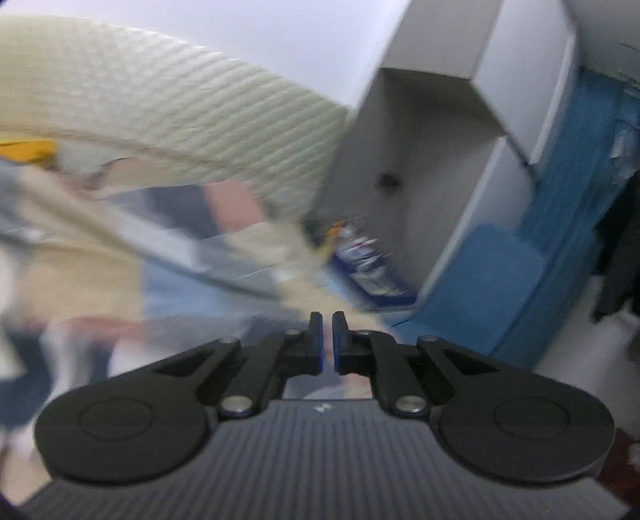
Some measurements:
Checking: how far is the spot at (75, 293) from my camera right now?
approximately 335 mm

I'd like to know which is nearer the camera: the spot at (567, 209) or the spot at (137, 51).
the spot at (137, 51)

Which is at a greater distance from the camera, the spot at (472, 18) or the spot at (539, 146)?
the spot at (539, 146)

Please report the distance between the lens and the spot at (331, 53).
approximately 1076 mm

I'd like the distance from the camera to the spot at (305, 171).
approximately 1156 mm

